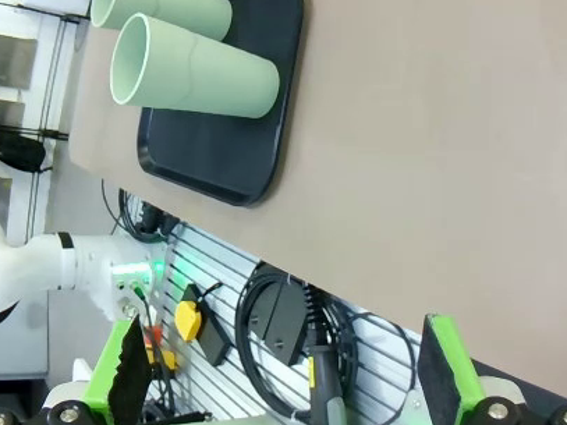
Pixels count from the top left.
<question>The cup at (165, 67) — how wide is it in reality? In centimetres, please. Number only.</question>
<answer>7.2</answer>
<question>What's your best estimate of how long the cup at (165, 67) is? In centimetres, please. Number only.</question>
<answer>17.1</answer>
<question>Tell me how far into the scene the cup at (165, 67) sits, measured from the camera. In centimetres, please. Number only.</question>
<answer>43.1</answer>
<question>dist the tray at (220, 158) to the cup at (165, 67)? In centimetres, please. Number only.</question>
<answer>19.0</answer>
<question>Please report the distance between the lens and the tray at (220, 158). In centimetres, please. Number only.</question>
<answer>60.4</answer>
